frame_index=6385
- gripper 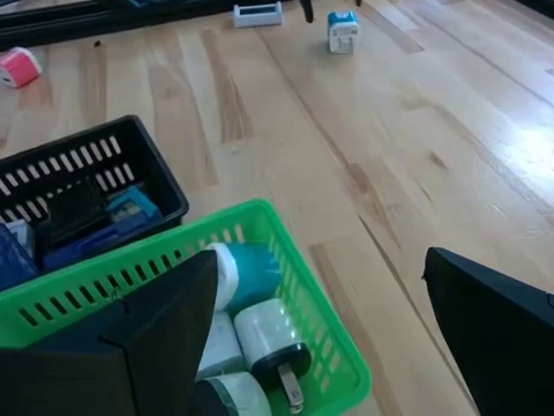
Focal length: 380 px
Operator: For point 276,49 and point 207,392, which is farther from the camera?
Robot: point 276,49
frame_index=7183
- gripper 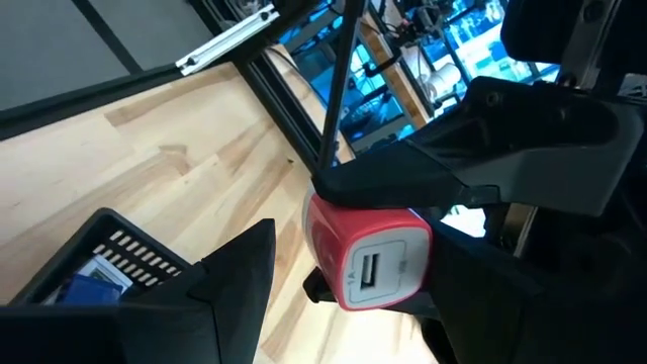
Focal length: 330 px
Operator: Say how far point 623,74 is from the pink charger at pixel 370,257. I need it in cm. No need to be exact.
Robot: 10 cm
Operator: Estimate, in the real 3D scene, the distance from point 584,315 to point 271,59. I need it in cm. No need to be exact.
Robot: 57 cm
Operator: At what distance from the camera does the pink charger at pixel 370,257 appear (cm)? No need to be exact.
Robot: 9 cm
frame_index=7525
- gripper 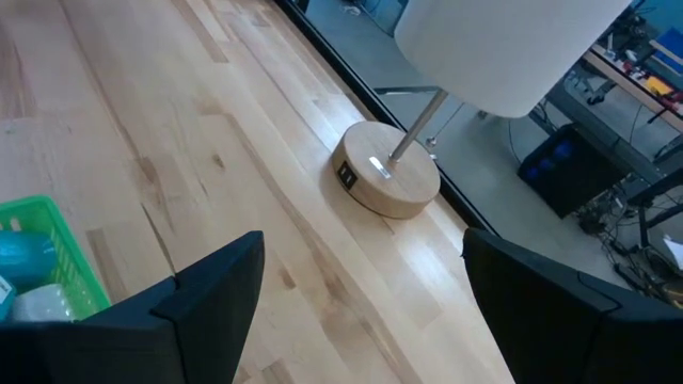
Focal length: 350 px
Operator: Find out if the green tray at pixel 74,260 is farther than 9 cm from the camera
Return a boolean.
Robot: true
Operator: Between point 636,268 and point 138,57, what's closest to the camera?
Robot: point 138,57
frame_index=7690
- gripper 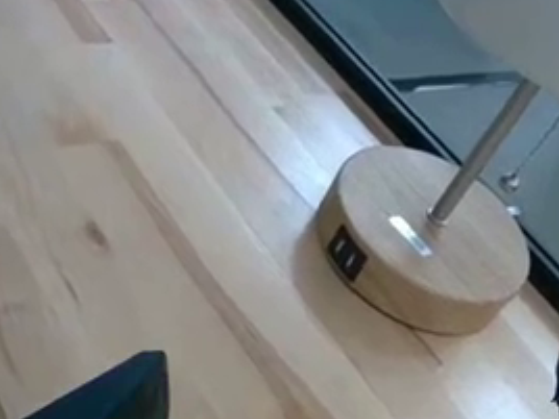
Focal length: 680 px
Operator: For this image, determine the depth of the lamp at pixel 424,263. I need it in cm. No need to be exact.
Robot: 40 cm
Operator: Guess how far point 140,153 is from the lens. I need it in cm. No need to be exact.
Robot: 43 cm
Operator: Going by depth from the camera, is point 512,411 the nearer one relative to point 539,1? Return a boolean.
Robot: false
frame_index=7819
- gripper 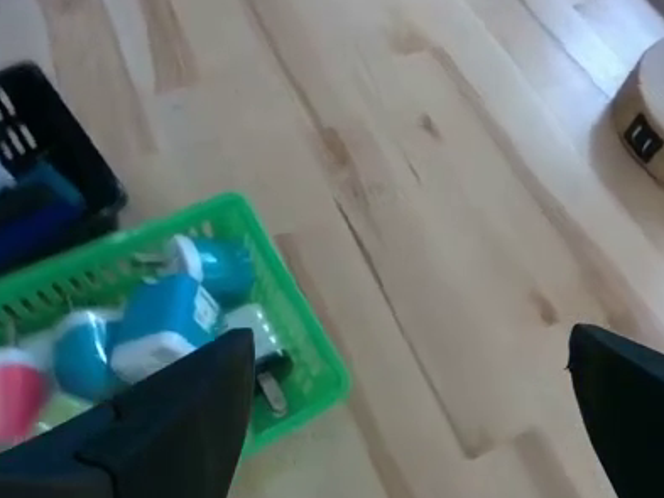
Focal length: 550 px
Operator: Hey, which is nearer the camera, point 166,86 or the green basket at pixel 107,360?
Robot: the green basket at pixel 107,360
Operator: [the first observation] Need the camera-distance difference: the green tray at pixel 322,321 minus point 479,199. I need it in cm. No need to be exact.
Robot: -10 cm
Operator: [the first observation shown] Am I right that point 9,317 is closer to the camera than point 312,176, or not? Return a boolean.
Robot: true
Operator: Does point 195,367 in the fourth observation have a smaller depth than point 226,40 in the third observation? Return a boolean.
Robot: true
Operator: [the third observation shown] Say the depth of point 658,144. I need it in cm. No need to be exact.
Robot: 296 cm
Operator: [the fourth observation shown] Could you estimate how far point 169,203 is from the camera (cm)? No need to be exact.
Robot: 41 cm
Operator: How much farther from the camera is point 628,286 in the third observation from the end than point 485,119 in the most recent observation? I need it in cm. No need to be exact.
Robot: 197 cm
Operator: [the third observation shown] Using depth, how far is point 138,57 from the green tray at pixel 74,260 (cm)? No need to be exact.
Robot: 29 cm
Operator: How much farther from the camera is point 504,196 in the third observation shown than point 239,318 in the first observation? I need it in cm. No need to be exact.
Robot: 222 cm
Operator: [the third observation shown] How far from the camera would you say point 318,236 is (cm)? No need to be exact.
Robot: 36 cm
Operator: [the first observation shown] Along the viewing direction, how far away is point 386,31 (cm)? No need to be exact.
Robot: 45 cm
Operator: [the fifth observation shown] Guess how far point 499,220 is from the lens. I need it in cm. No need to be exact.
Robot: 34 cm
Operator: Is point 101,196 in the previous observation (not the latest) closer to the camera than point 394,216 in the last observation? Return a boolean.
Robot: false
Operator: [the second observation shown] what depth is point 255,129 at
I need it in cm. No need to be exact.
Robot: 49 cm
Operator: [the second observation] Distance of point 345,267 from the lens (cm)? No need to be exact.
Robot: 9 cm
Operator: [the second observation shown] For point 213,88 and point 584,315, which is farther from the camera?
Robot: point 213,88
